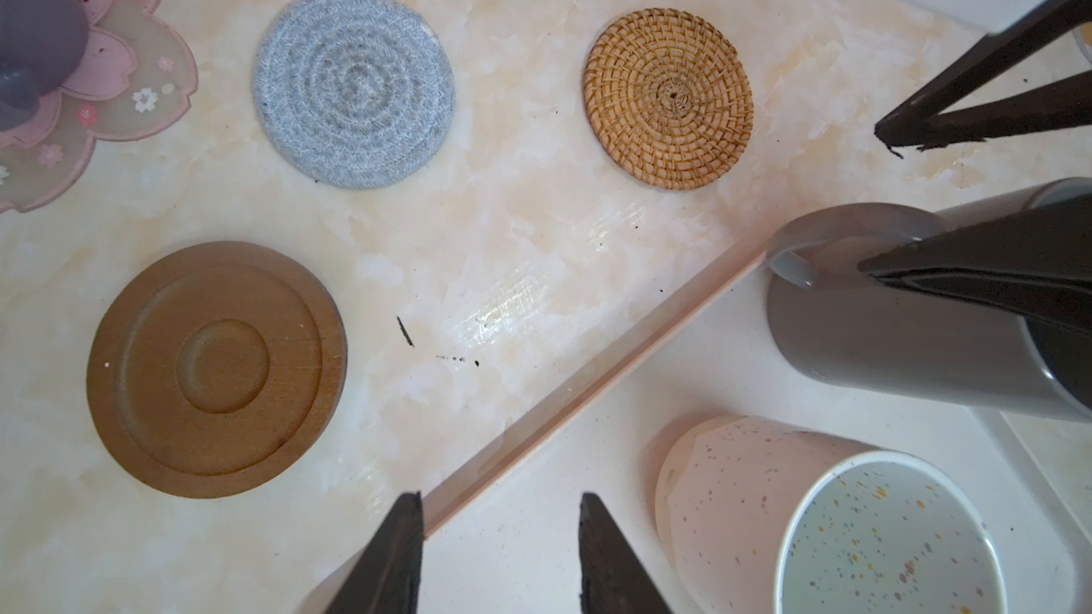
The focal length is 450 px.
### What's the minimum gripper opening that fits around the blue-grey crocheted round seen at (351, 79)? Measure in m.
I'd put it at 0.11 meters.

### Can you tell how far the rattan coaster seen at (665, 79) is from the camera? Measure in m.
Around 0.27 meters.

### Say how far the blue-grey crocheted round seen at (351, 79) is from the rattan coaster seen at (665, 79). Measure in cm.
Roughly 18 centimeters.

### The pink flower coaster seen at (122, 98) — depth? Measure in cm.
It's about 23 centimeters away.

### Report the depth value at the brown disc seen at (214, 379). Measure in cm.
Maybe 21 centimeters.

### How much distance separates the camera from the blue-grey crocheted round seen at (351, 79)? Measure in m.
The blue-grey crocheted round seen at (351, 79) sits about 0.24 meters away.

